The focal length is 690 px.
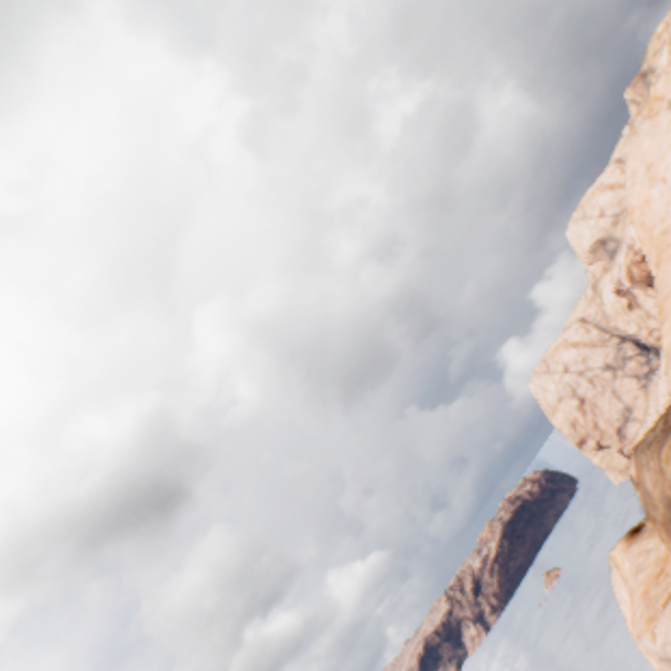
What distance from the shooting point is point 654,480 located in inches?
617

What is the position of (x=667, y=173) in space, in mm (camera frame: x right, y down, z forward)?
(10289, -5112, 24408)

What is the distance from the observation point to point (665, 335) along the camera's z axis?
2374 cm

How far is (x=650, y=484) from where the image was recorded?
15980mm

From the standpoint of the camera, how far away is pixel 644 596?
1075 inches

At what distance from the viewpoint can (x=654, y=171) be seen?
25.0 metres

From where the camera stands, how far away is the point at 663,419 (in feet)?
53.1

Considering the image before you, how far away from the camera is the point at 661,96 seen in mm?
25624

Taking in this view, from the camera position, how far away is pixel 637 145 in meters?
26.6

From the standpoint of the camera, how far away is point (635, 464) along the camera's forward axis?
17094 mm
